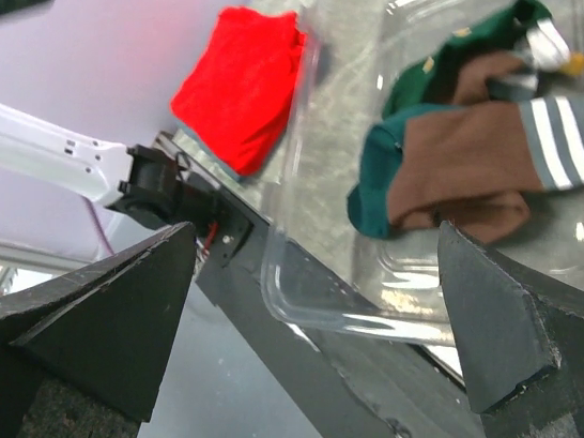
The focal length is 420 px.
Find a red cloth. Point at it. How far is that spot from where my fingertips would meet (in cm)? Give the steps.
Where the fingertips would meet: pixel (314, 234), depth ≈ 14.9 cm
Red cloth: pixel (233, 99), depth ≈ 60.8 cm
Forward = object depth - fingertip depth = 60.8 - 14.9 = 45.9 cm
Right of the fingertips ≈ -13.3 cm
Down from the fingertips ≈ -13.9 cm
Total distance = √(forward² + right² + down²) = √(45.9² + (-13.3)² + (-13.9)²) = 49.8 cm
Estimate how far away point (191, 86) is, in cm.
69.8
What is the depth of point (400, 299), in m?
0.382
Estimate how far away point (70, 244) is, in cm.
78.4
